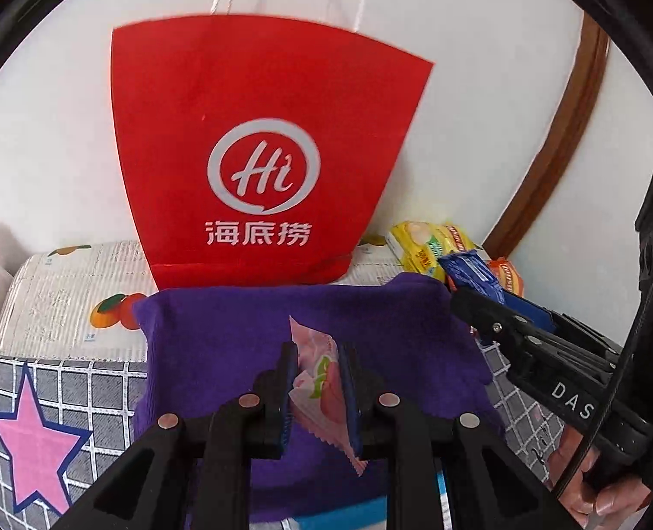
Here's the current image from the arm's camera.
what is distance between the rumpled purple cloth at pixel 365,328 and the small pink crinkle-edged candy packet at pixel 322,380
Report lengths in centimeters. Close to 20.1 centimeters.
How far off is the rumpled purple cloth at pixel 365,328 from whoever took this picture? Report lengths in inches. It's roughly 11.3 inches from the lens.
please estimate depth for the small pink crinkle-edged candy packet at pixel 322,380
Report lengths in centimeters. Close to 9.4 centimeters.
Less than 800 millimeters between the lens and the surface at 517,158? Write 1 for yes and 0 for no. 1
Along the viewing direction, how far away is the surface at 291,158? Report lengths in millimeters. Somewhere near 185 millimeters.
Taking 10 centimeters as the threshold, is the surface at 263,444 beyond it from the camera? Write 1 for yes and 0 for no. 0
